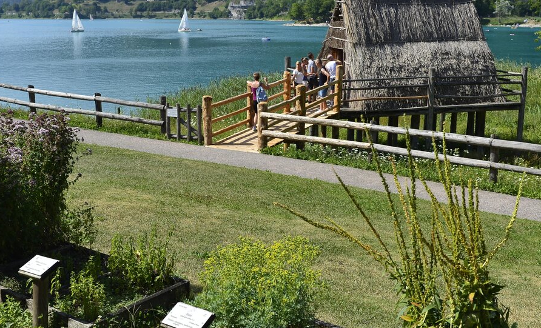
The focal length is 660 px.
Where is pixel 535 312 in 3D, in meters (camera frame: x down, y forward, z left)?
(1.52, 6.83, -2.71)

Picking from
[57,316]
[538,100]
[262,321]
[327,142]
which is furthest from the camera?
[538,100]

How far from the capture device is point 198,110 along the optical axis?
57.5 ft

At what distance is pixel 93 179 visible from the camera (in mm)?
12146

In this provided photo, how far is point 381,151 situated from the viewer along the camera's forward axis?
1458cm

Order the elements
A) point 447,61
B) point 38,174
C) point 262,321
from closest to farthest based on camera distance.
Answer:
point 262,321, point 38,174, point 447,61

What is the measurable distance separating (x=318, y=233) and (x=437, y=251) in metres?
5.73

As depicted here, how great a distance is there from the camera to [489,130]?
81.0 feet

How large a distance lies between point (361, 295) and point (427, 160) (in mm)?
8569

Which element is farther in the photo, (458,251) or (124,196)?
(124,196)

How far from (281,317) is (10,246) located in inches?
137

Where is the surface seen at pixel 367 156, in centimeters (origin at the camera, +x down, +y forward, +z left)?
(-16, 1493, -219)

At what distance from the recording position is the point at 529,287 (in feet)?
24.9

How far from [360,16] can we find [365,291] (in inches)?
575

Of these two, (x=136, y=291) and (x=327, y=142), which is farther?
(x=327, y=142)

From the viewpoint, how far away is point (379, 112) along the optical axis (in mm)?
19698

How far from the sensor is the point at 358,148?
50.8 feet

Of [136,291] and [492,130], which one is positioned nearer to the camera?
[136,291]

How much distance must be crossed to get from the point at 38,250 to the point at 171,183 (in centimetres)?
506

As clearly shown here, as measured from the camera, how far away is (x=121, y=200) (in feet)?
34.4

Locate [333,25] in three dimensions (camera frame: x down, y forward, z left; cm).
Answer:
(-485, 2306, -219)

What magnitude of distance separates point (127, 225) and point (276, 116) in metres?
7.46

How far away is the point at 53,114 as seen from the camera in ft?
23.8
